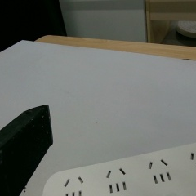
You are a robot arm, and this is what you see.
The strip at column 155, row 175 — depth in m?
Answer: 0.16 m.
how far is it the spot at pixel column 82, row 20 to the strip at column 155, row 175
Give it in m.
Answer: 1.42 m.
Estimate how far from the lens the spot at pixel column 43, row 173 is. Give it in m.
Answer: 0.22 m.
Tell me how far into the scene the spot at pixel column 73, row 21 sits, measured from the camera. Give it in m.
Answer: 1.43 m.
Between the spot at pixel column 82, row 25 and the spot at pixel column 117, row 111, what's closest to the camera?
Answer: The spot at pixel column 117, row 111.
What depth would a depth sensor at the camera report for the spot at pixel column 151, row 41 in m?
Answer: 1.31 m.
